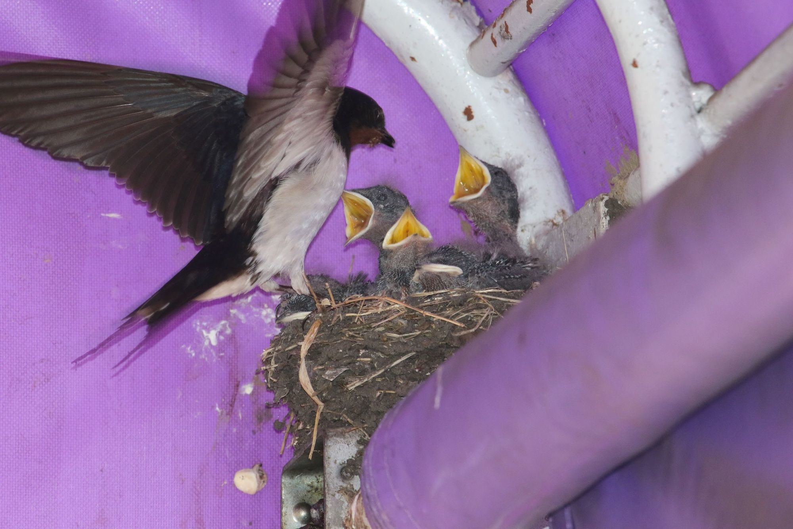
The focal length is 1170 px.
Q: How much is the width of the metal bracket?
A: 3.4 cm.
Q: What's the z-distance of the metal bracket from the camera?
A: 57.6 cm.
